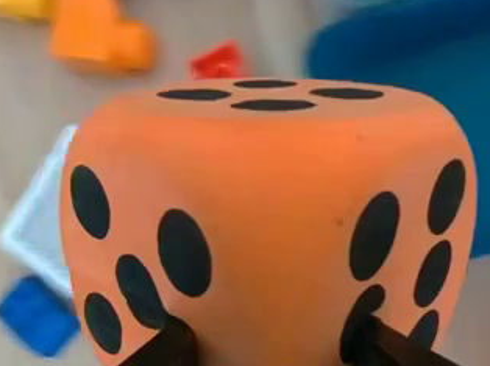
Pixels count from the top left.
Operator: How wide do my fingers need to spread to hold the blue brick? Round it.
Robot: 5 centimeters
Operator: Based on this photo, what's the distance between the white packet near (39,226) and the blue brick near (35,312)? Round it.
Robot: 5 centimeters
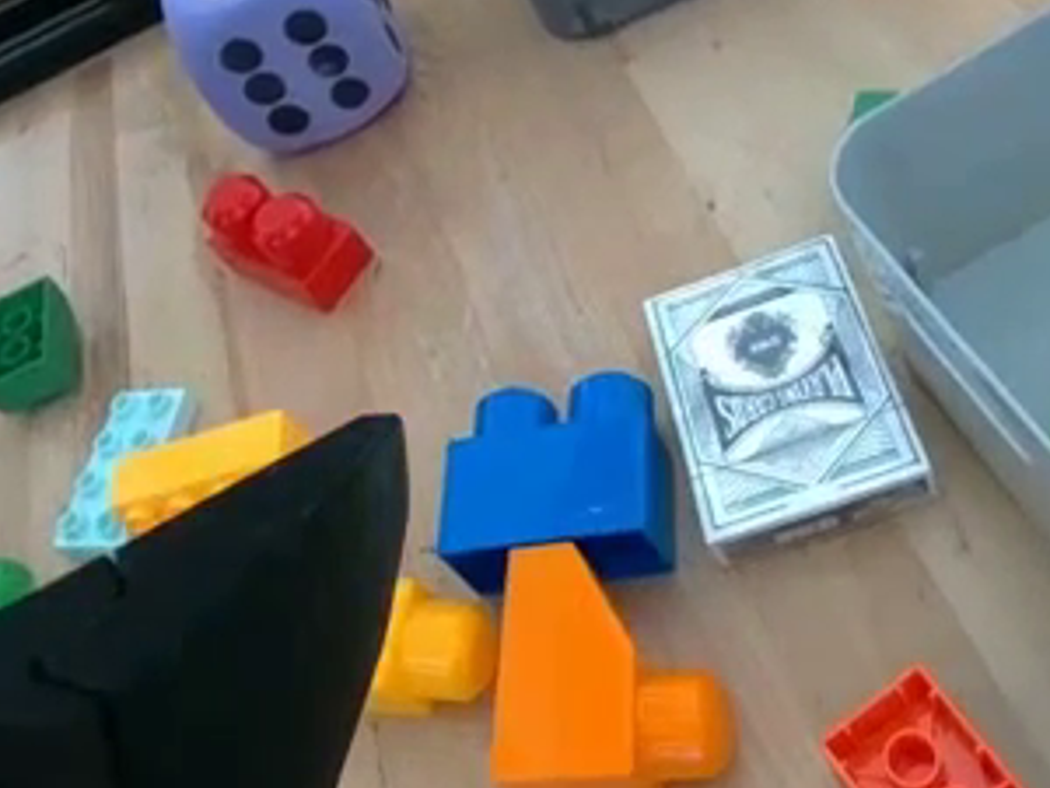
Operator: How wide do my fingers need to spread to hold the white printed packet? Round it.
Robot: 6 centimeters
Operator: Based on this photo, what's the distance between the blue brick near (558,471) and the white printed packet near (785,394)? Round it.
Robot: 7 centimeters
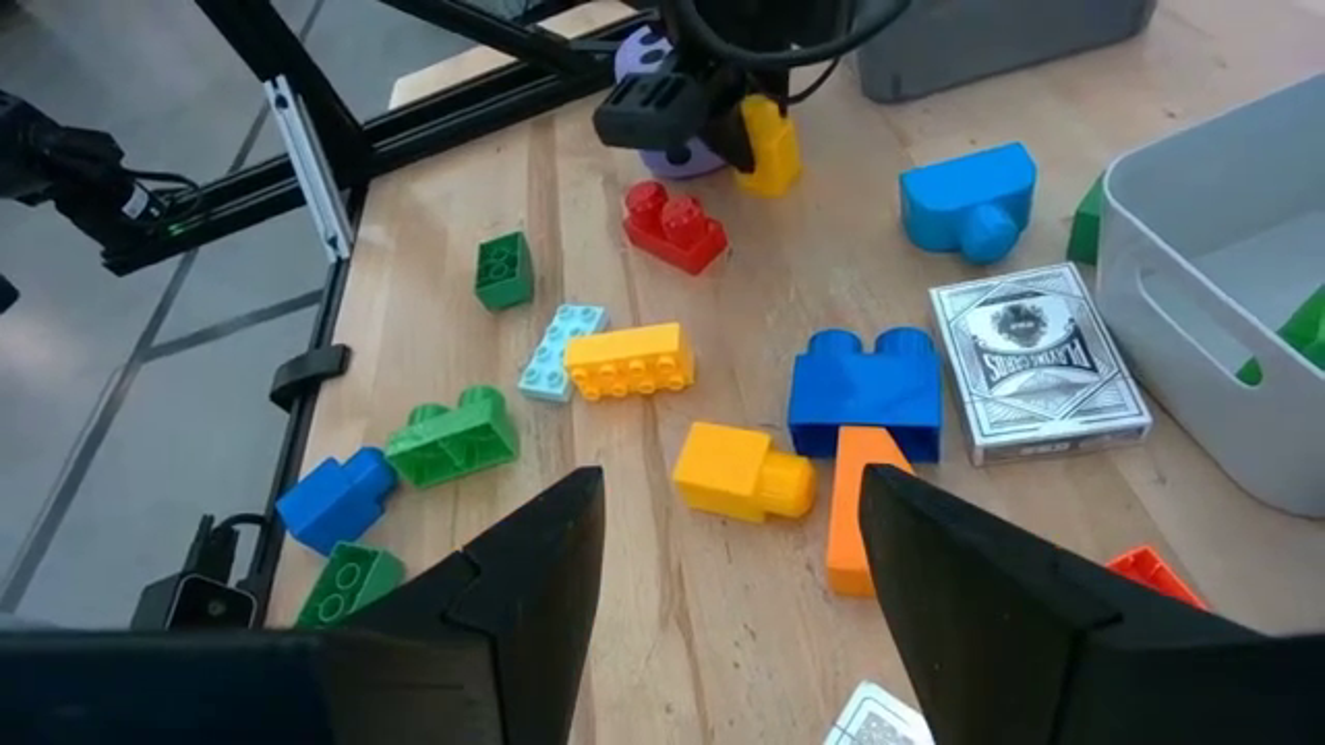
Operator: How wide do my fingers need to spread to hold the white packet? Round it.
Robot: 7 centimeters
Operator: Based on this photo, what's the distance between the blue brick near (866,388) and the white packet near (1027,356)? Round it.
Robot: 7 centimeters
